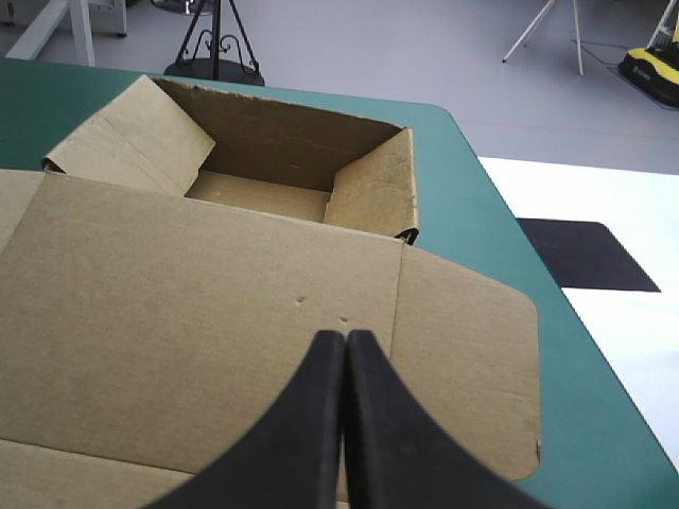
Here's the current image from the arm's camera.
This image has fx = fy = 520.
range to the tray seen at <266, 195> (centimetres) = 58
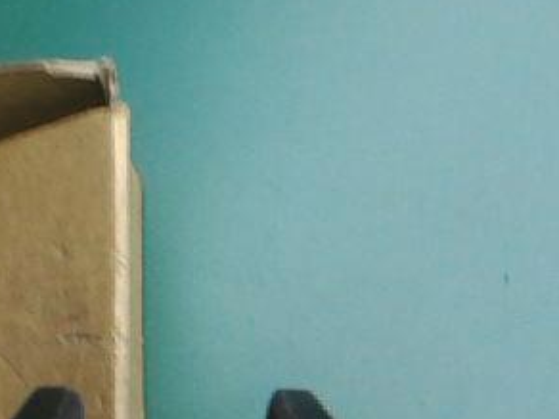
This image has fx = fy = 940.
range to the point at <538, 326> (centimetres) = 35
